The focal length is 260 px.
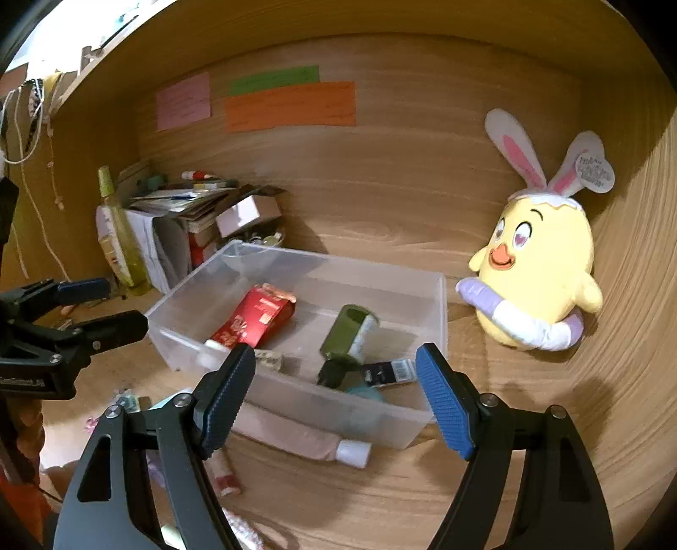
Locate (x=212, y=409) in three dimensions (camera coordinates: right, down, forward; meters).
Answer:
(-0.038, 0.040, 0.068)

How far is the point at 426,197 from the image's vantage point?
324mm

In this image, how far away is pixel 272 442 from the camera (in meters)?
0.17

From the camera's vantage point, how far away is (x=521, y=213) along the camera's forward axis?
0.21 metres

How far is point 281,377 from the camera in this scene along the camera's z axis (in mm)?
158

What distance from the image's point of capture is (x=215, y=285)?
0.949 feet

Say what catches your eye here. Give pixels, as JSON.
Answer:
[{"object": "clear bin", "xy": [427, 338]}]

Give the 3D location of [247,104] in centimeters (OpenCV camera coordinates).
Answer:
(-12.8, -26.4, 31.2)

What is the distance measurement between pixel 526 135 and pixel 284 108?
0.32 metres

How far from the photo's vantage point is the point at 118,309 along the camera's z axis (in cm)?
31.8

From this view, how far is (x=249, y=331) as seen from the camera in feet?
0.89

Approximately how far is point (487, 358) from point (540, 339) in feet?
0.27

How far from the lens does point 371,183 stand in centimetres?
33.7

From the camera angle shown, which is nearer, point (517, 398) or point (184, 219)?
point (517, 398)

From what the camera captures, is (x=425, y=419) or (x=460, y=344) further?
(x=460, y=344)

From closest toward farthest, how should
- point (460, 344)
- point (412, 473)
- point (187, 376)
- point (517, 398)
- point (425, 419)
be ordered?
point (425, 419) → point (412, 473) → point (517, 398) → point (187, 376) → point (460, 344)

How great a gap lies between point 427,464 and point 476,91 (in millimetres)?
397

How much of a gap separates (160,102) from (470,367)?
64.9cm
